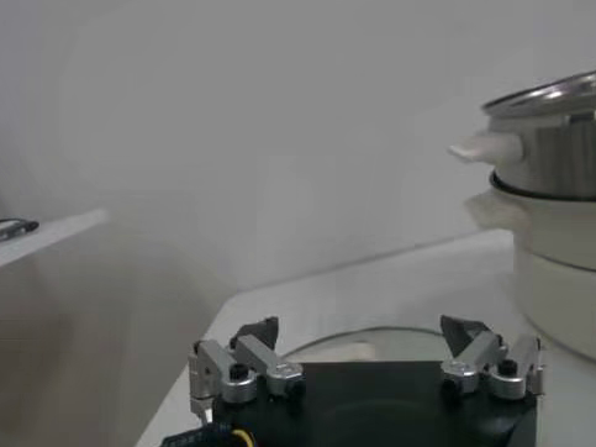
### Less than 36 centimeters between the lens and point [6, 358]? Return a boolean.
false

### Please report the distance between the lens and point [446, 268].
Point [446, 268] appears at a camera distance of 56.8 centimeters.

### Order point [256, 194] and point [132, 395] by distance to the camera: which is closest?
Between point [256, 194] and point [132, 395], the lens is nearest to point [256, 194].

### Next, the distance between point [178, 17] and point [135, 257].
The vector from point [178, 17] to point [135, 257] has a length of 40.5 centimeters.

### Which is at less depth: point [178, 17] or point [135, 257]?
Out of point [178, 17] and point [135, 257], closest to the camera is point [178, 17].

